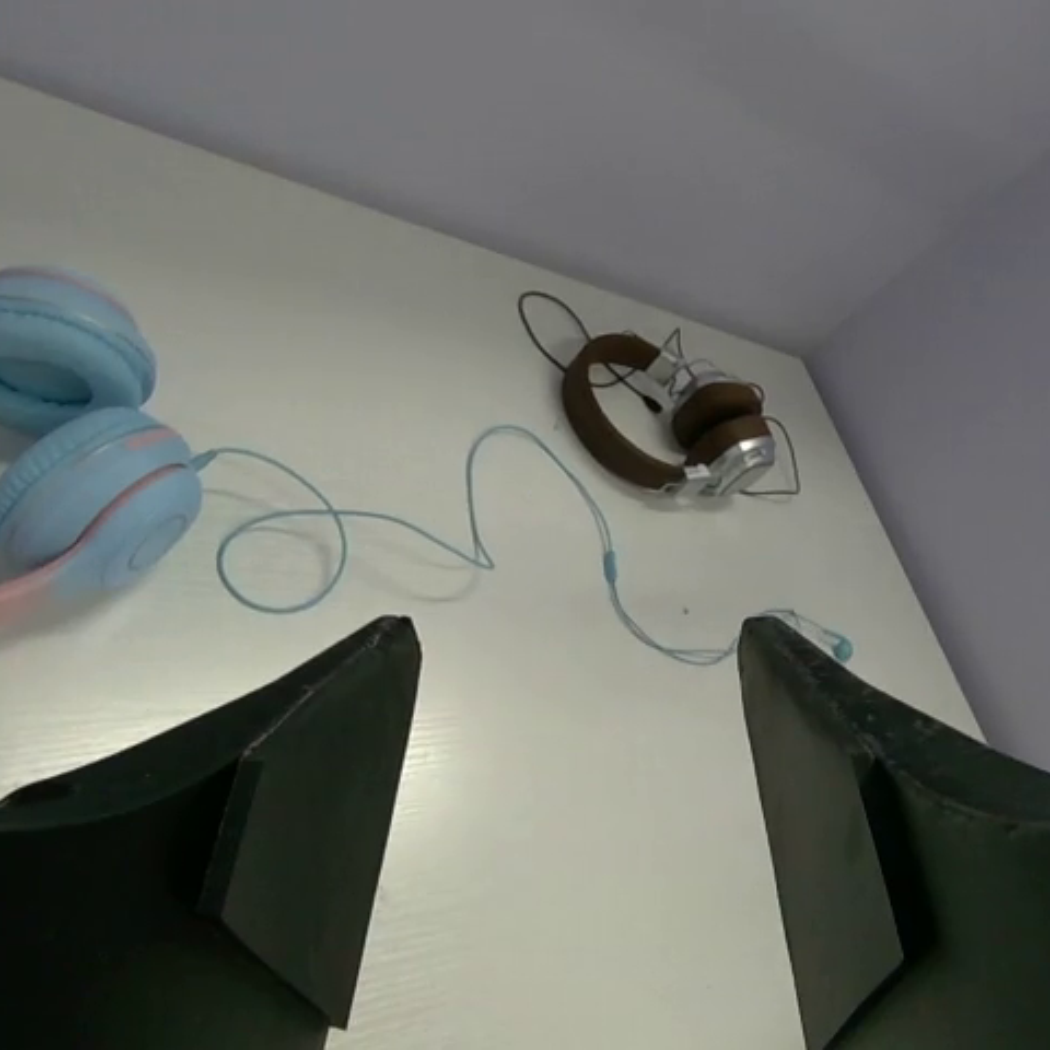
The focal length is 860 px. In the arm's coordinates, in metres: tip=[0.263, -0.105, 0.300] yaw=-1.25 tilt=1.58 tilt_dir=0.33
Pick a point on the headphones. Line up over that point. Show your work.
Headphones: at (29, 348)
Going straight down, the gripper lands at: (143, 965)
Error right in the picture ≈ -0.132 m
Error up in the picture ≈ 0.210 m
Picture right, in the arm's axes = (cos(yaw), sin(yaw)) = (cos(-1.25), sin(-1.25)) = (0.315, -0.949)
Picture up, in the arm's axes = (-sin(yaw), cos(yaw)) = (0.949, 0.315)
Move = error right × picture right + error up × picture up = -0.132 × (0.315, -0.949) + 0.210 × (0.949, 0.315) = (0.158, 0.191) m
Target = tip + move = (0.263, -0.105) + (0.158, 0.191) = (0.421, 0.086) m
Distance to move = √(0.158² + 0.191²) = 0.248 m
Lined up to begin with (within 0.02 m)? 0.248 ≥ 0.02, so no
